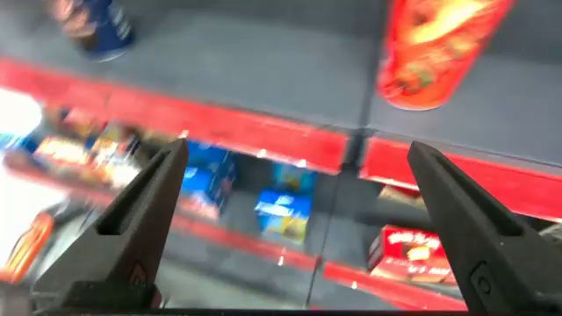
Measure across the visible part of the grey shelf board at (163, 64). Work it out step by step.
Actual size ≈ 37.8 cm
Edges: (40, 64), (374, 64)
Apparent size = 374 - 40 = 334 px
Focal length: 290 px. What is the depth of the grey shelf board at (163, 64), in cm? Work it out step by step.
Depth = focal length · actual size / apparent size = 290 · 37.8 / 334 = 32.8 cm
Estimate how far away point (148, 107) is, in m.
0.311
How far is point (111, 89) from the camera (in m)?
0.315
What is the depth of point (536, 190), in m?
0.237
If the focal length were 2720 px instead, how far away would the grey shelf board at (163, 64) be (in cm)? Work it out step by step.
Depth = focal length · actual size / apparent size = 2720 · 37.8 / 334 = 307.8 cm
